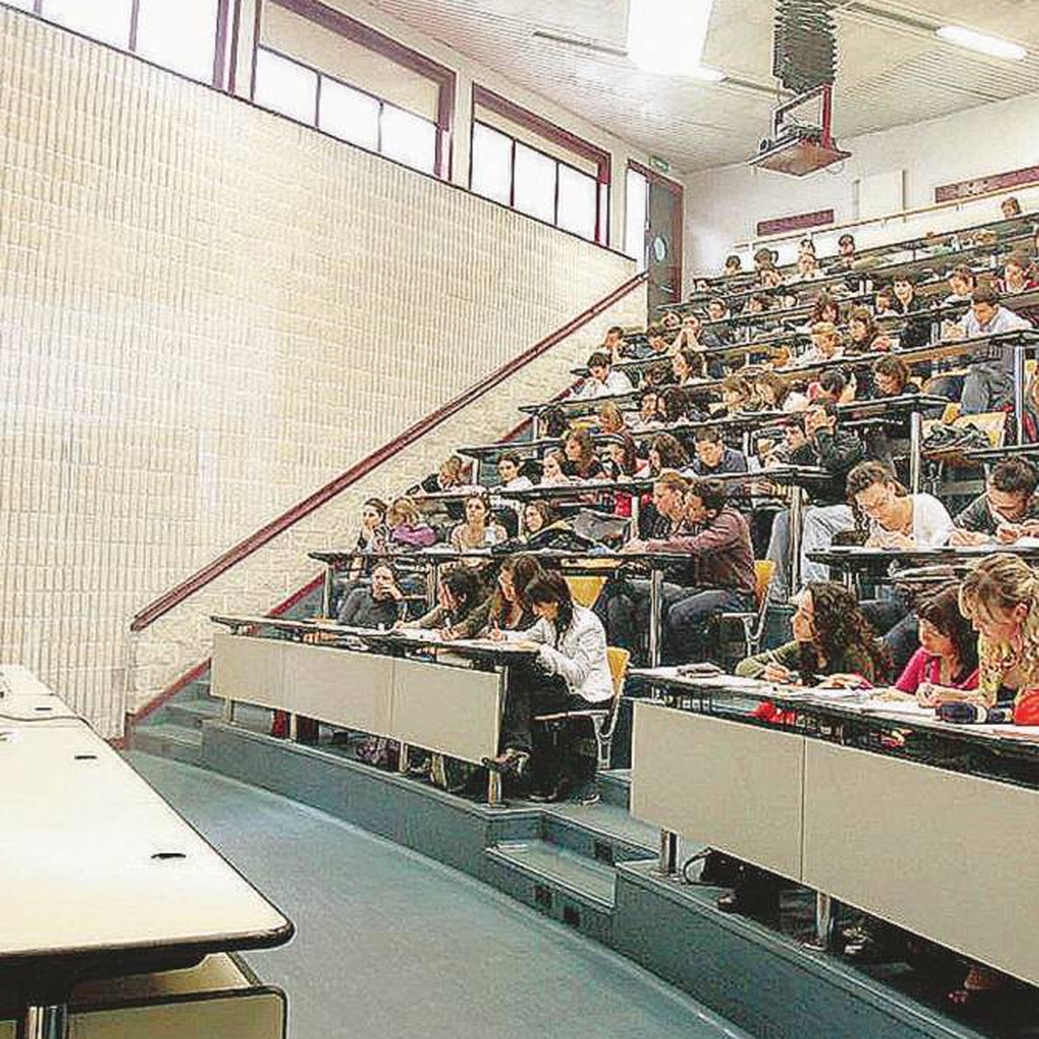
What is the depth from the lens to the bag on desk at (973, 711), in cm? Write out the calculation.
Edges: (934, 710), (1010, 716)
Physical size parallel to the image plane ≈ 15.4 cm
Size in pixels = sqrt((1010 - 934)^2 + (716 - 710)^2) = 76 px
Focal length ≈ 1110 px
Depth = focal length * physical size / size in pixels = 1110 * 15.4 / 76 = 224.9 cm
